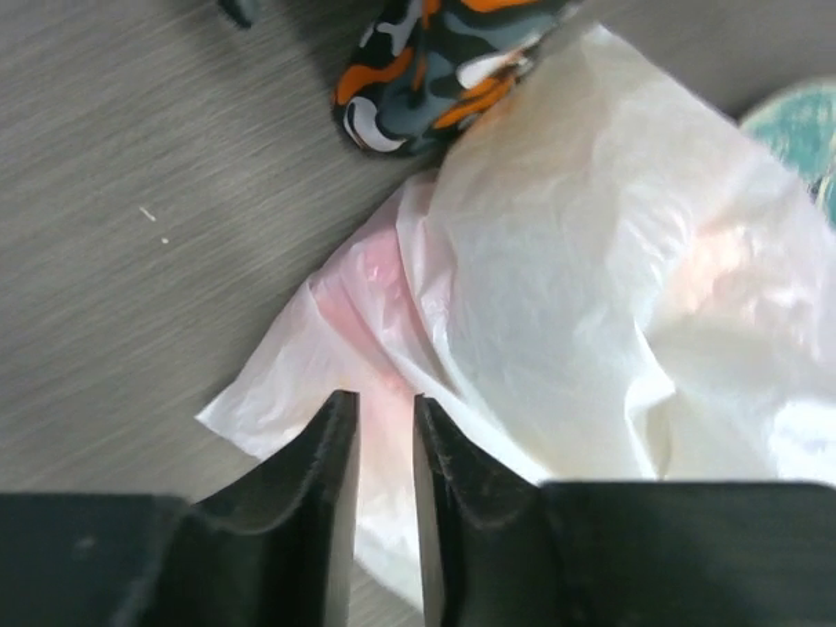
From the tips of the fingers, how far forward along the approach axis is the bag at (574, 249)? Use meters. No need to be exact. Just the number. 0.08
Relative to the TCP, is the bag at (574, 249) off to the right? yes
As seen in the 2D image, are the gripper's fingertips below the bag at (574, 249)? yes
